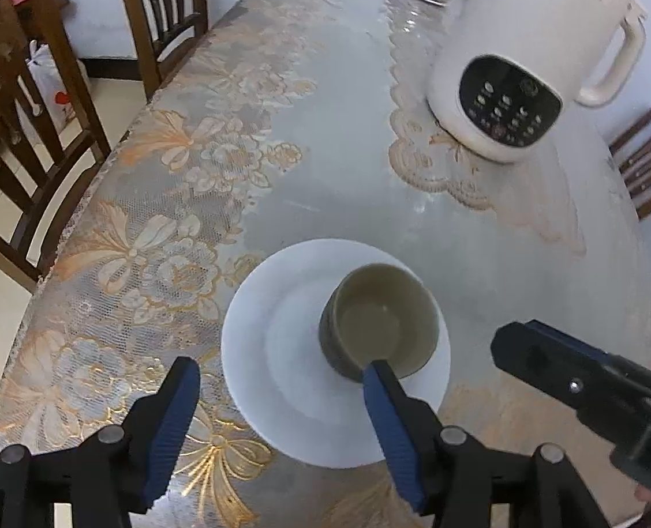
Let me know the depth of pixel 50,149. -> 19.0 inches
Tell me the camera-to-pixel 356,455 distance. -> 7.3 inches
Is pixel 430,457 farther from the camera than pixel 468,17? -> No
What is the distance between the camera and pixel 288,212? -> 11.2 inches
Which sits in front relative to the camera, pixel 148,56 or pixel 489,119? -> Pixel 489,119
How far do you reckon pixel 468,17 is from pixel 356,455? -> 16.0 inches
